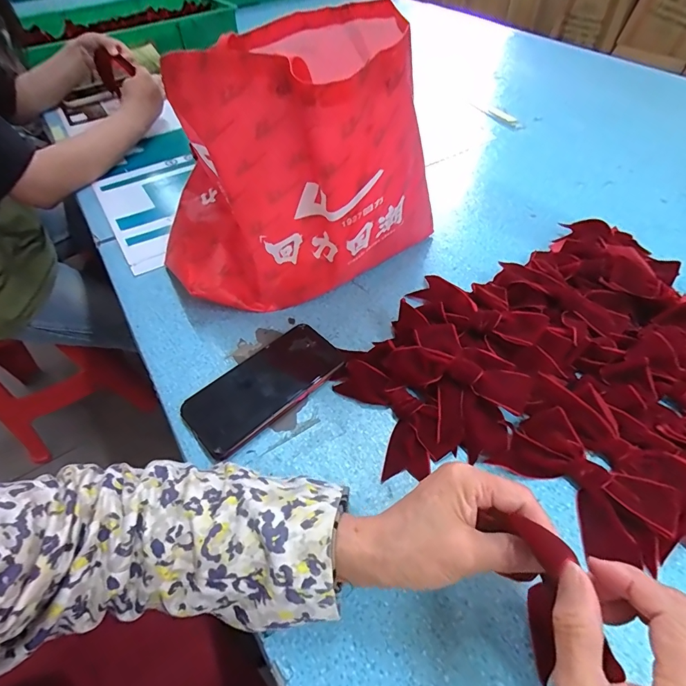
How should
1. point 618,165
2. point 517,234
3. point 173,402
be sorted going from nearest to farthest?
1. point 173,402
2. point 517,234
3. point 618,165

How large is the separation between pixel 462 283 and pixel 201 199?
34.0cm

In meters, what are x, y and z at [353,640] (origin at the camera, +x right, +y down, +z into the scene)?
(0.007, 0.203, 0.271)

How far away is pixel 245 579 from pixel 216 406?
0.169 m

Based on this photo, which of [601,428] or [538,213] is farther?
[538,213]

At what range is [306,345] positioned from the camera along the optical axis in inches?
20.87

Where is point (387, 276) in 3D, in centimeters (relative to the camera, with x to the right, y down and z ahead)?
(5.6, -8.3, 49.9)

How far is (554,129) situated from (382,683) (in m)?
0.865

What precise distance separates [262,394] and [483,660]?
26.6cm

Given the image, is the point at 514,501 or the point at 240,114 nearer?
the point at 514,501

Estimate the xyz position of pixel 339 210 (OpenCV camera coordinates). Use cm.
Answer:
(-0.3, -12.0, 35.8)

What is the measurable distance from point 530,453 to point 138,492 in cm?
30.8

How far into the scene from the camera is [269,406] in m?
0.378

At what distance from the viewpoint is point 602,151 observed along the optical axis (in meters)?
0.681

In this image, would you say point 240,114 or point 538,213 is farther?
point 538,213

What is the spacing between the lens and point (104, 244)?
21.79 inches

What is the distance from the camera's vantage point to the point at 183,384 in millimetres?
405

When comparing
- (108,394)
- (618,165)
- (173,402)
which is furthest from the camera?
(108,394)

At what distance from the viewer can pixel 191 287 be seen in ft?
1.419

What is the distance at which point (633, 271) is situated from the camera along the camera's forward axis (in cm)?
41.4

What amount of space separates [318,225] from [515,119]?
579 millimetres

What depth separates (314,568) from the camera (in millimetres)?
244

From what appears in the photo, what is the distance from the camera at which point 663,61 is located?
1.751 m
